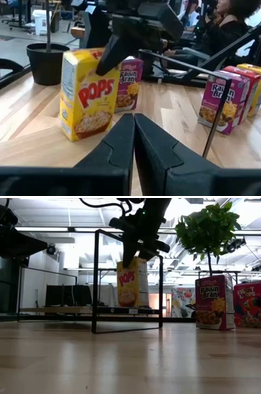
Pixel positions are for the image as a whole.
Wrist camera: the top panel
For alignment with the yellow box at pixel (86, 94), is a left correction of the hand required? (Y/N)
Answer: Y
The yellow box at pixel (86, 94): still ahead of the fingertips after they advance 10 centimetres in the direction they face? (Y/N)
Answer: Y
